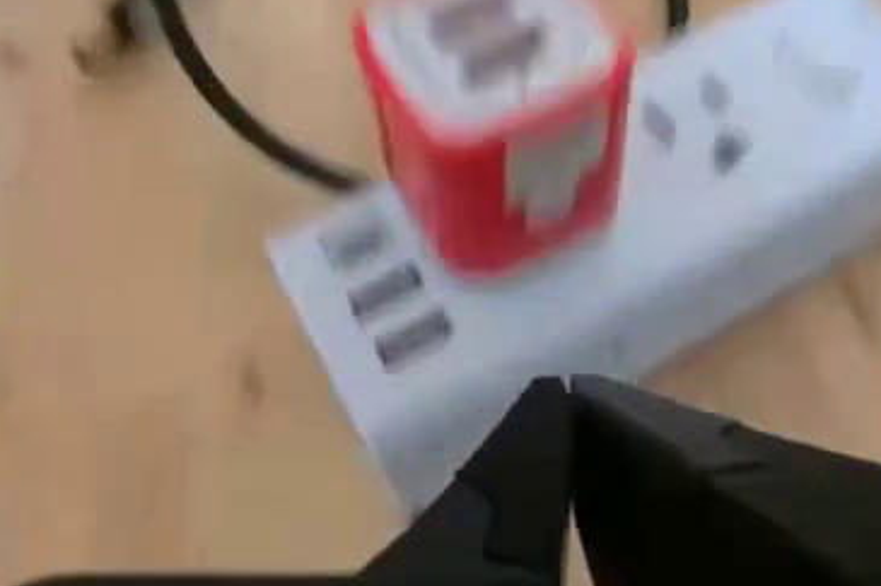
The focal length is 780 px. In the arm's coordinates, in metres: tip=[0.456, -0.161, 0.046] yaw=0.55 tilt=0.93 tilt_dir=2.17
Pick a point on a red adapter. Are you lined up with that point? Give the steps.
Red adapter: pixel (496, 104)
Spot straight below the gripper: (559, 503)
Error right in the image ≈ -0.007 m
Error up in the image ≈ 0.032 m
Image right, in the arm's axes = (cos(yaw), sin(yaw)) = (cos(0.55), sin(0.55)) = (0.853, 0.523)
Image up, in the arm's axes = (-sin(yaw), cos(yaw)) = (-0.523, 0.853)
Move = error right × image right + error up × image up = -0.007 × (0.853, 0.523) + 0.032 × (-0.523, 0.853) = (-0.023, 0.024) m
New position = tip + move = (0.456, -0.161) + (-0.023, 0.024) = (0.433, -0.137) m
Length of the move = √((-0.023)² + 0.024²) = 0.033 m
Lined up (within 0.02 m)? 0.033 ≥ 0.02, so no
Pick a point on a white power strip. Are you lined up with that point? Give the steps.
White power strip: pixel (677, 232)
Spot straight below the gripper: (559, 503)
Error right in the image ≈ 0.021 m
Error up in the image ≈ 0.035 m
Image right, in the arm's axes = (cos(yaw), sin(yaw)) = (cos(0.55), sin(0.55)) = (0.853, 0.523)
Image up, in the arm's axes = (-sin(yaw), cos(yaw)) = (-0.523, 0.853)
Move = error right × image right + error up × image up = 0.021 × (0.853, 0.523) + 0.035 × (-0.523, 0.853) = (0.000, 0.041) m
New position = tip + move = (0.456, -0.161) + (0.000, 0.041) = (0.456, -0.120) m
Length of the move = √(0.000² + 0.041²) = 0.041 m
Lined up (within 0.02 m)? 0.041 ≥ 0.02, so no
